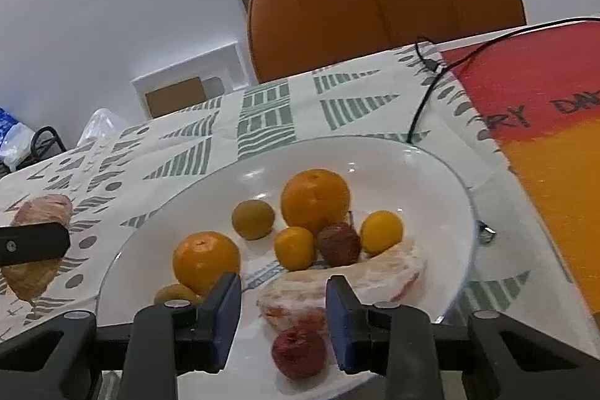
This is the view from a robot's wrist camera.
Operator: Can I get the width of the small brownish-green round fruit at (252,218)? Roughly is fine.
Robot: 3 centimeters.
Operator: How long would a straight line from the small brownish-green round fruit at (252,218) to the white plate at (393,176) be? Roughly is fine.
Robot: 9 centimeters.
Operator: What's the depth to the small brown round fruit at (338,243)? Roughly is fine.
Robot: 24 centimeters.
